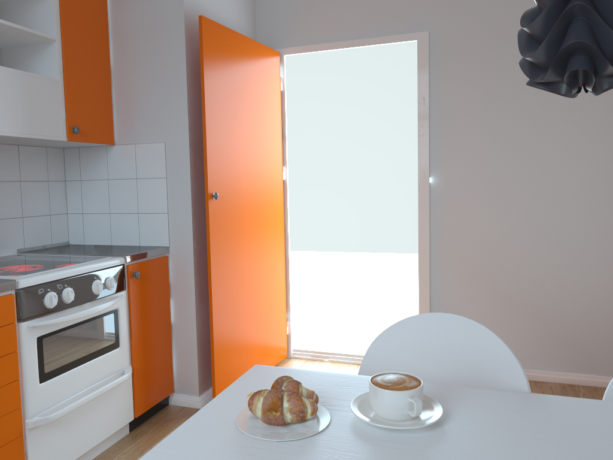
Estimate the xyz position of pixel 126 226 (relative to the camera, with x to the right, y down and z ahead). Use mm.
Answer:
(-898, 14, 2905)

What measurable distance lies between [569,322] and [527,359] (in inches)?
12.6

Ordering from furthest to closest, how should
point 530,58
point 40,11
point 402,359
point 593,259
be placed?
point 593,259 → point 40,11 → point 402,359 → point 530,58

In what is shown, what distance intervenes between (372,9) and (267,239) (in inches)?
61.2

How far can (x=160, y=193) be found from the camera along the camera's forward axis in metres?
2.81

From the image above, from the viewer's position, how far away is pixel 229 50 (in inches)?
113

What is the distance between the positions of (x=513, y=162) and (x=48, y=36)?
2.53 metres

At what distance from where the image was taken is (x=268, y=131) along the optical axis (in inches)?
130

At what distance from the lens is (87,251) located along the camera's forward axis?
2.70 meters

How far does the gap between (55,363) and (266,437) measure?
152cm

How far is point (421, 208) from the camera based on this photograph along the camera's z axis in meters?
3.22

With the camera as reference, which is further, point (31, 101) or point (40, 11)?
point (40, 11)

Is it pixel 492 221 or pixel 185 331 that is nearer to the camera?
pixel 185 331

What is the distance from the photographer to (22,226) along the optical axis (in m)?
2.75

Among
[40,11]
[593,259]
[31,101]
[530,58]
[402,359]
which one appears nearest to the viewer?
[530,58]

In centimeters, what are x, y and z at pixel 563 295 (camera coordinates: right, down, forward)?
(155, 41, 303)

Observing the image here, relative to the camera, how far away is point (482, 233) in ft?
10.3

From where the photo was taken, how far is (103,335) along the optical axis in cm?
234

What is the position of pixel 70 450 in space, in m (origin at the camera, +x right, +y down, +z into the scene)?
(-0.89, 0.92, 2.16)

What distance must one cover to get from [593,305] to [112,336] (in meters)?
2.57

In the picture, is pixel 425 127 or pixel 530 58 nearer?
pixel 530 58

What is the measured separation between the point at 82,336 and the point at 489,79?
2.55 metres

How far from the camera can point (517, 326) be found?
3.12m
